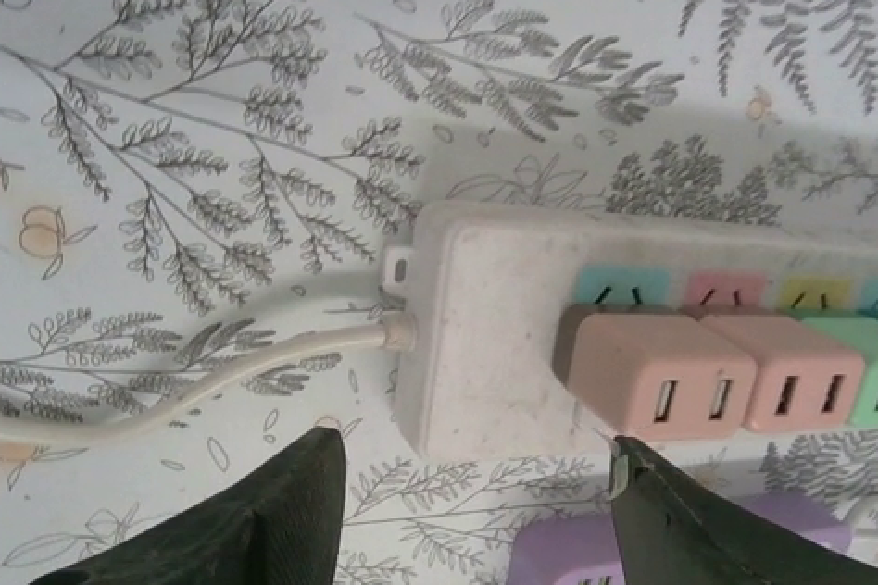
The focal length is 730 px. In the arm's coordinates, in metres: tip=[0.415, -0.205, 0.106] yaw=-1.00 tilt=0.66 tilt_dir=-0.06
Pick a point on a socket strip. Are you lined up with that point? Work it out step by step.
Socket strip: at (464, 308)
Where the gripper would land if it went straight down: (366, 334)
Error right in the image ≈ 0.025 m
Error up in the image ≈ 0.010 m
Image right, in the arm's axes = (cos(yaw), sin(yaw)) = (cos(-1.00), sin(-1.00)) = (0.540, -0.841)
Image up, in the arm's axes = (-sin(yaw), cos(yaw)) = (0.841, 0.540)
Move = error right * image right + error up * image up = 0.025 * (0.540, -0.841) + 0.010 * (0.841, 0.540) = (0.022, -0.016) m
Target = tip + move = (0.415, -0.205) + (0.022, -0.016) = (0.437, -0.221) m
Length of the move = sqrt(0.022^2 + (-0.016)^2) = 0.027 m
Lined up (within 0.02 m)? 0.027 >= 0.02, so no
